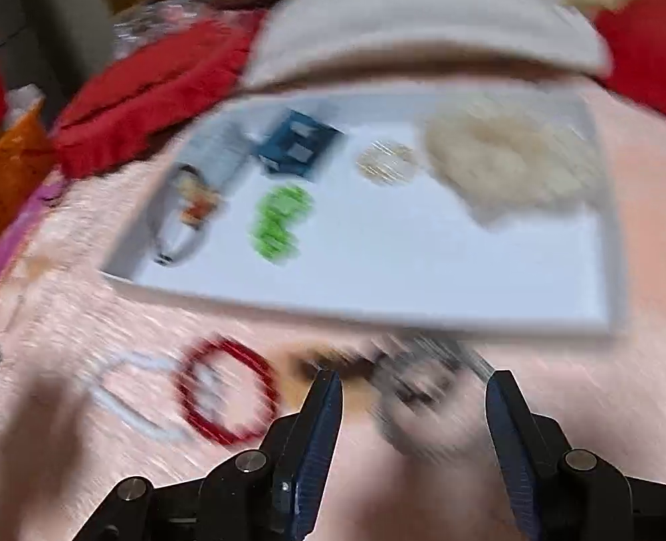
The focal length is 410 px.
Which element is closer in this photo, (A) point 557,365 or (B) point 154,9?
(A) point 557,365

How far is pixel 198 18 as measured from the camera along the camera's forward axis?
31.99 inches

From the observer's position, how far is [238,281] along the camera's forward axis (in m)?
0.265

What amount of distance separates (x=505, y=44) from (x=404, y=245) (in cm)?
22.5

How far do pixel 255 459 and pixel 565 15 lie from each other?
41.8cm

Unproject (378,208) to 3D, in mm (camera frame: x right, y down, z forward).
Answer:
(30, -41, 270)

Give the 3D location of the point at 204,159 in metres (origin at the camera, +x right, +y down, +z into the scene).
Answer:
(-0.108, -0.090, 0.319)

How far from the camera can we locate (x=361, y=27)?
362mm

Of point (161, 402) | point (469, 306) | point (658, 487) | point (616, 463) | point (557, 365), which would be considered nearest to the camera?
point (658, 487)

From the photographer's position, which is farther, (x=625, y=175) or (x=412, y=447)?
(x=625, y=175)

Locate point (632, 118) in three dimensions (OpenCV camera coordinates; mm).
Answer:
(242, -131, 258)

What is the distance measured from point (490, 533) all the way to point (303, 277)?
0.573 feet

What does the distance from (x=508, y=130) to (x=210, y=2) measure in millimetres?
867

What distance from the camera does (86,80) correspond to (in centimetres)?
147.2

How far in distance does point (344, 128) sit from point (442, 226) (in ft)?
0.508

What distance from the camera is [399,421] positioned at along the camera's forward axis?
0.591 ft

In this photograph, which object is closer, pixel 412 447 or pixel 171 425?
pixel 412 447

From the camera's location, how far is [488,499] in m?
0.145

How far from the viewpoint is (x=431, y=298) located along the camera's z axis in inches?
8.49

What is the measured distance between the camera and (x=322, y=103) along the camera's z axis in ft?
1.132

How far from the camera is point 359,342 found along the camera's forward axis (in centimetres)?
20.6

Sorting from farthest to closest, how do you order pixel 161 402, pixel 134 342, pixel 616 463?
1. pixel 134 342
2. pixel 161 402
3. pixel 616 463

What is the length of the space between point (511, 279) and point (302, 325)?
116 millimetres
